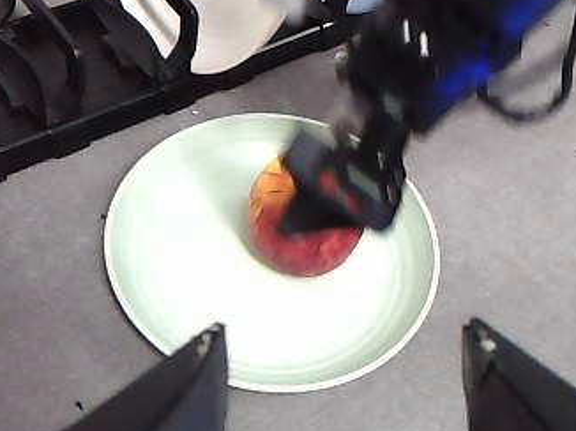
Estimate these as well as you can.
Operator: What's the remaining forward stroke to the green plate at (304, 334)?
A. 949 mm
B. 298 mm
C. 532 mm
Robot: B
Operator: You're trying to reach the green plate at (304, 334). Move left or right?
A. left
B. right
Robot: A
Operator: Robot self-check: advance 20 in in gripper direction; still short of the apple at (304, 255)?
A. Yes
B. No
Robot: B
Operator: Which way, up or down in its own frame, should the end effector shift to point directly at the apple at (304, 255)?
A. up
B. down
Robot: B
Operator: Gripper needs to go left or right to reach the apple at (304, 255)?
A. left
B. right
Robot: A
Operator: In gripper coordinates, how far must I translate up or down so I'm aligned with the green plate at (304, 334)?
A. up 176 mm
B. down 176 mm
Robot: B
